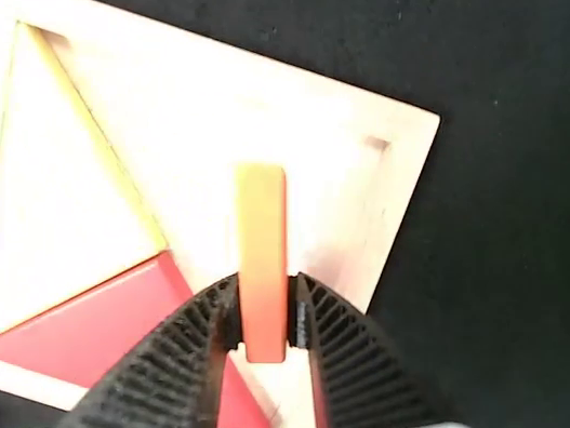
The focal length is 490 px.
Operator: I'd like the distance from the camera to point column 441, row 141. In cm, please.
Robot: It's about 13.4 cm away.
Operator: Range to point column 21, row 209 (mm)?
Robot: It's 144 mm away.
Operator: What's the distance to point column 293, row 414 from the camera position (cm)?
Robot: 15.7 cm or so.
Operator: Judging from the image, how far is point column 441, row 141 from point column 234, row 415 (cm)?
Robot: It comes to 10.4 cm.
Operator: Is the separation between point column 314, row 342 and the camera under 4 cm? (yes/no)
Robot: no
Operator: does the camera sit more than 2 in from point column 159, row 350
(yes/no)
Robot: yes
